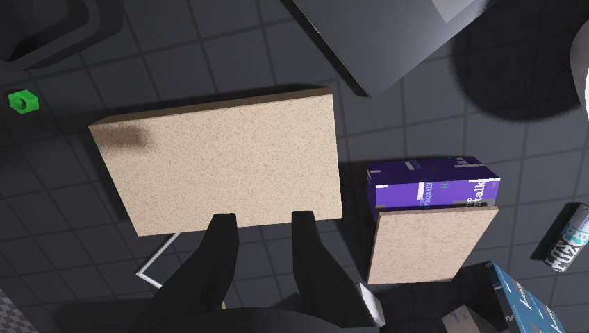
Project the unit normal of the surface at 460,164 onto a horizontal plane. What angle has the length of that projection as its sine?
90 deg
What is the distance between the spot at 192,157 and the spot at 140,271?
17 cm
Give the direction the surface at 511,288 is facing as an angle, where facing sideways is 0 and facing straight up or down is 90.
14 deg
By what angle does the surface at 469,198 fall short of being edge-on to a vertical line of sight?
90 deg
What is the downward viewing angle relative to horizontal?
64 deg
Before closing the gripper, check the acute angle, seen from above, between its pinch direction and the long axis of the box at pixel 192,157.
7 deg
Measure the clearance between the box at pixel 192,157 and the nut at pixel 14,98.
6 cm
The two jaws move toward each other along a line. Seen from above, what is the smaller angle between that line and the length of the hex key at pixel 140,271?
47 deg
